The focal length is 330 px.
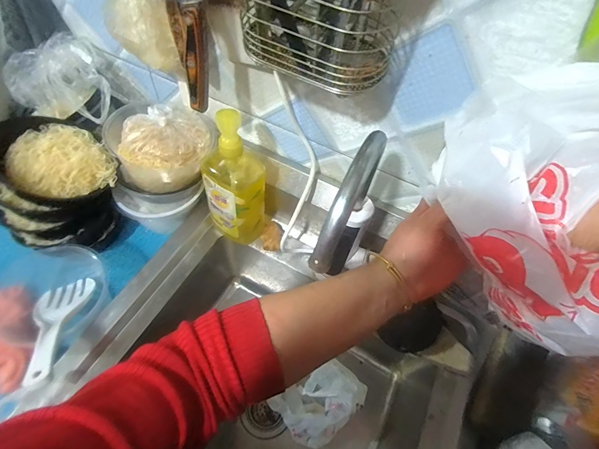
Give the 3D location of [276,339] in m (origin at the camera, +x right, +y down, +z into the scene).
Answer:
(-0.019, 0.095, 0.272)

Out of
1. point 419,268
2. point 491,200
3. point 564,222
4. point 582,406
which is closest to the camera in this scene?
point 564,222

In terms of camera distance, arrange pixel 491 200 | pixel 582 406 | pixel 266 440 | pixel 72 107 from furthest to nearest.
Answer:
pixel 266 440 → pixel 72 107 → pixel 582 406 → pixel 491 200

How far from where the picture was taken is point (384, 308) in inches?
11.54

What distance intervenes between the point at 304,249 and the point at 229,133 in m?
0.283

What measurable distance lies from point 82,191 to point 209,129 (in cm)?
23.0

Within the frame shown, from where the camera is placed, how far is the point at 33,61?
23.10 inches

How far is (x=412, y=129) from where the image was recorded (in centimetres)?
43.4

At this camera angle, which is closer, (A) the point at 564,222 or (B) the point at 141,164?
(A) the point at 564,222

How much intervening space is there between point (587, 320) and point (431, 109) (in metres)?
0.273

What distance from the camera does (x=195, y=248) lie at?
0.630m

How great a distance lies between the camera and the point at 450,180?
10.95 inches

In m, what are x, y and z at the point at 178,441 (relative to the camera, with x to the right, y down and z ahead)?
(-0.085, 0.153, 0.234)

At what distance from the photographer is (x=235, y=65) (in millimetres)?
496

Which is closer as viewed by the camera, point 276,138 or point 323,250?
point 323,250

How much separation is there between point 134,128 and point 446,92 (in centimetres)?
46.6

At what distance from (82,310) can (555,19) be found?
70.8 cm

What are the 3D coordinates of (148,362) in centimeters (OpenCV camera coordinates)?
(-11.6, 10.6, 25.3)

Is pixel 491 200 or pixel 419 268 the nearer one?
pixel 491 200

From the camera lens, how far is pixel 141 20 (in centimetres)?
43.9

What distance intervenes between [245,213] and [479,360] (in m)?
0.470

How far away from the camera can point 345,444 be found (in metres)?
0.677

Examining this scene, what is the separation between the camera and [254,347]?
27.0cm
